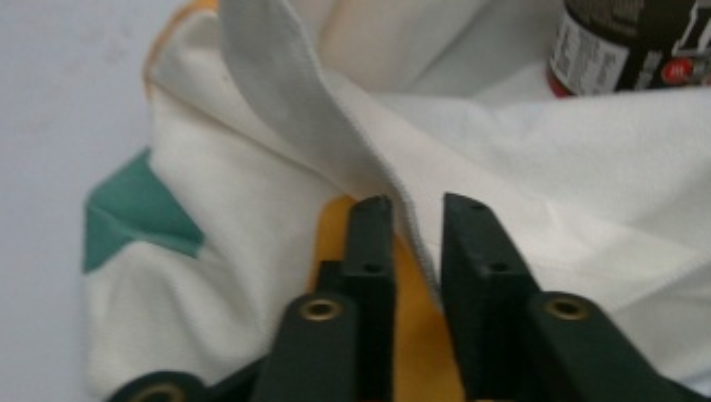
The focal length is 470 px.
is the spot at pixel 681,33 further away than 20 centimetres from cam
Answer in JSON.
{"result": false}

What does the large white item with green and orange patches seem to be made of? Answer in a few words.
Soft woven fabric

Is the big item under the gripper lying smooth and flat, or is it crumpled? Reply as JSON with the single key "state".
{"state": "crumpled"}

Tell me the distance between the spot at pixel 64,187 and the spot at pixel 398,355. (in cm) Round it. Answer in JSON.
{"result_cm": 17}

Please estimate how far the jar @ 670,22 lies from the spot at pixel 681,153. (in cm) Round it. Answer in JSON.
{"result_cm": 4}

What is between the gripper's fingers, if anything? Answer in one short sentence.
The edge of a piece of white cloth is between the gripper's fingers.

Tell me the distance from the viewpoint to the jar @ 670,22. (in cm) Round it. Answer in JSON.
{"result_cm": 15}

